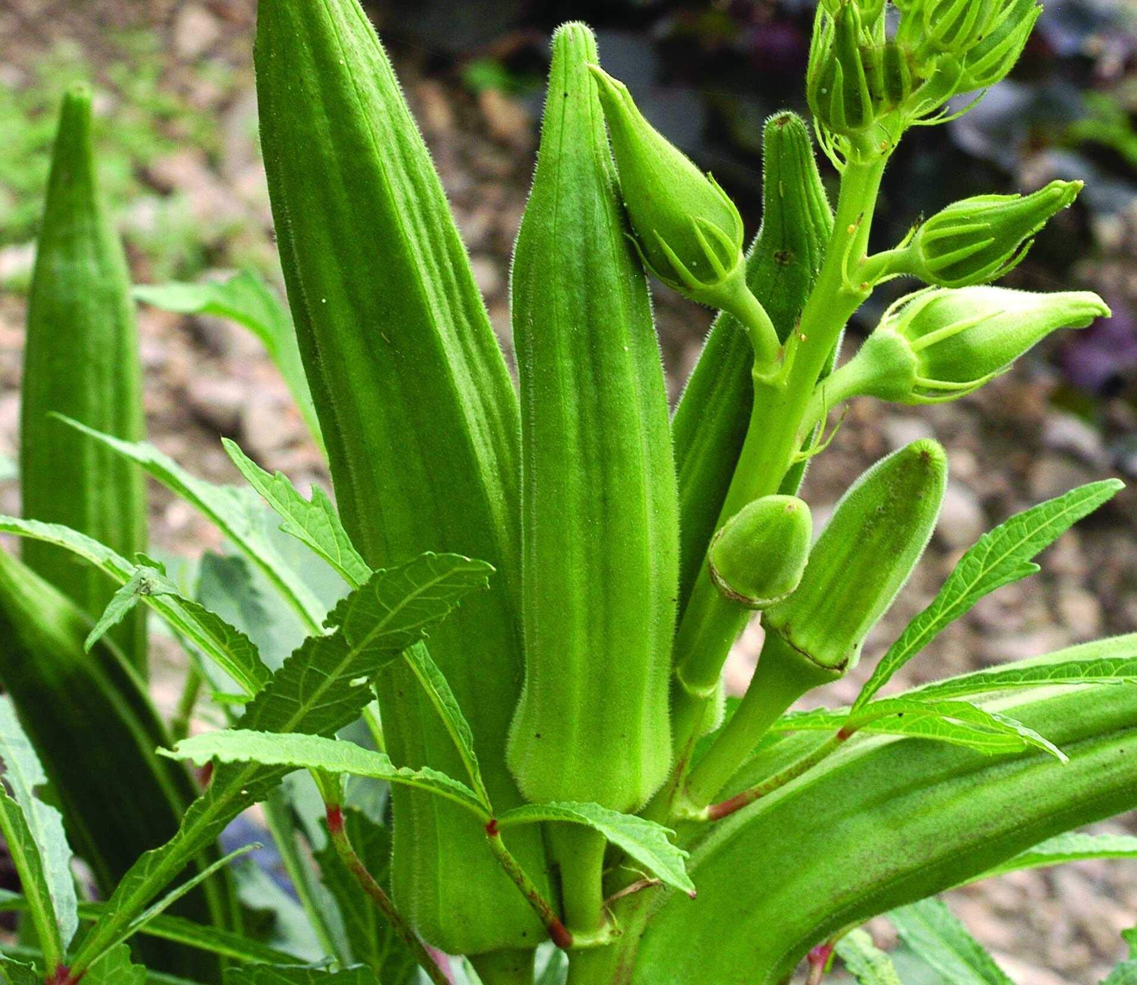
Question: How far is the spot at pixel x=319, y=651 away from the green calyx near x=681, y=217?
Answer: 9.1 centimetres.

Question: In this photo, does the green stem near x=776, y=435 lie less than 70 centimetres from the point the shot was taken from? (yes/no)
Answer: Yes.

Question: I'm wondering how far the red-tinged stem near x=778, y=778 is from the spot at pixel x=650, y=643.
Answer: 3.5 centimetres.

